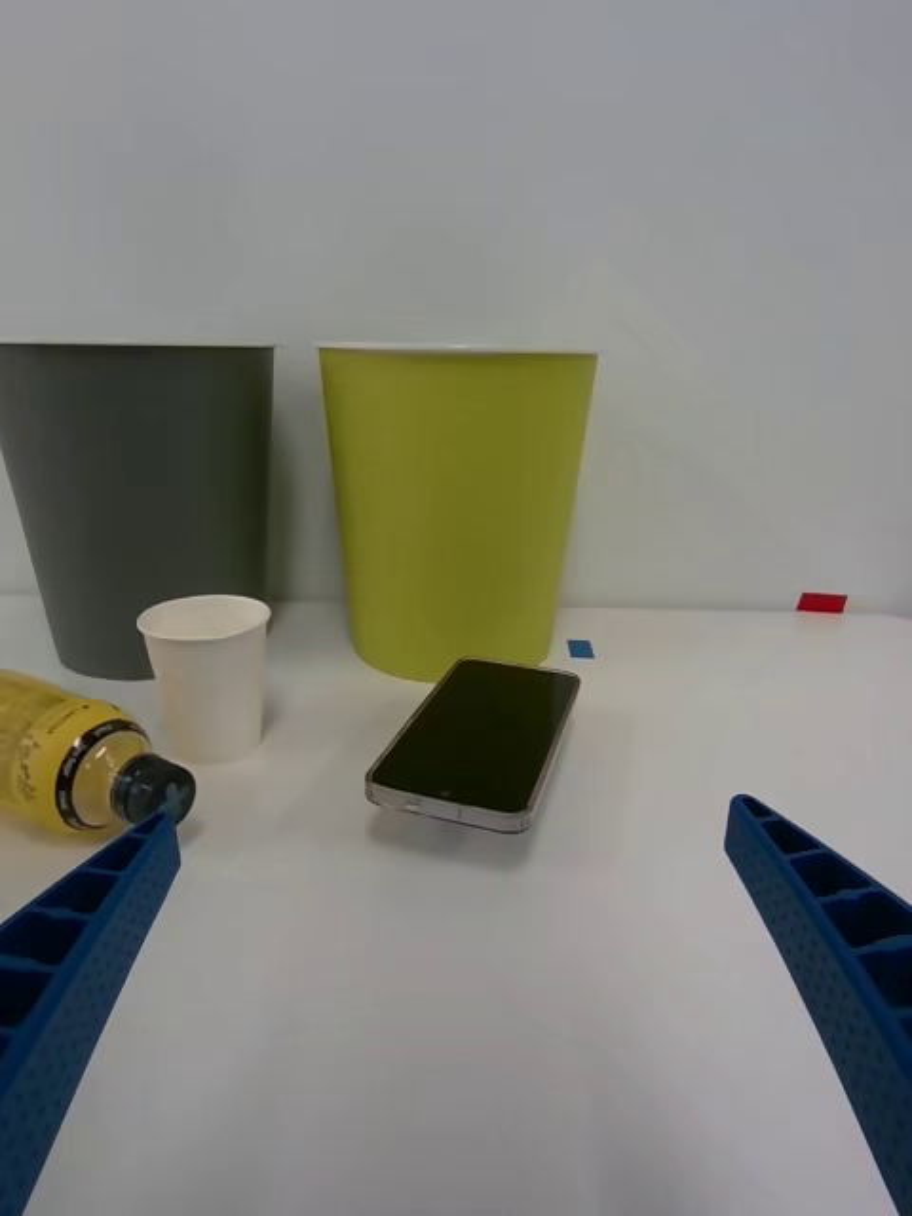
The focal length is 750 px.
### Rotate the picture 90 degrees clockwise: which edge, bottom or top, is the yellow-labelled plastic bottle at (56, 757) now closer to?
top

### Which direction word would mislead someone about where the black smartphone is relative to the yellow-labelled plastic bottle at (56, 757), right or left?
left

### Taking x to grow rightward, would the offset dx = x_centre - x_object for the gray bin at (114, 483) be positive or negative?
positive

